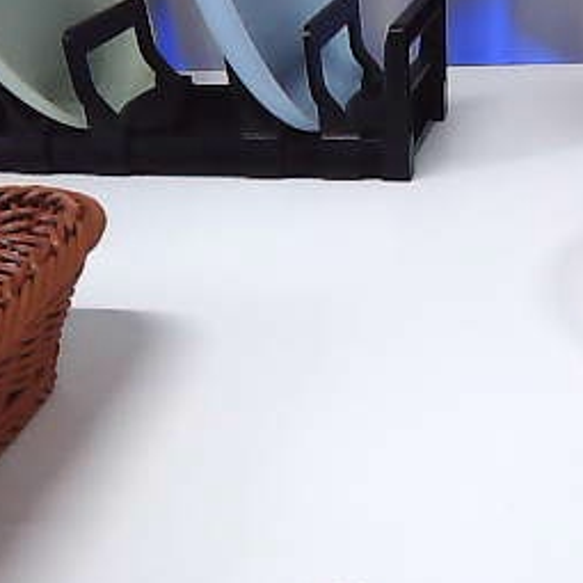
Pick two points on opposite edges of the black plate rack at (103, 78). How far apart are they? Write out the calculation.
True size: about 9.2 cm
Edges: (101, 11), (108, 171)
Size in the image = sqrt((108 - 101)^2 + (171 - 11)^2) = 160 px
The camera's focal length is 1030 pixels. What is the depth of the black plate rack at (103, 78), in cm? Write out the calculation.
Distance from the camera = focal length * true size / size in the image = 1030 * 9.2 / 160 = 59.2 cm
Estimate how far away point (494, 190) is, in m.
0.54
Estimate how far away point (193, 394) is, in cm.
38.6
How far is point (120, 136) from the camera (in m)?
0.58
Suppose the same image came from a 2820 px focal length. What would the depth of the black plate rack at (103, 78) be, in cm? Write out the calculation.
Distance from the camera = focal length * true size / size in the image = 2820 * 9.2 / 160 = 162.1 cm
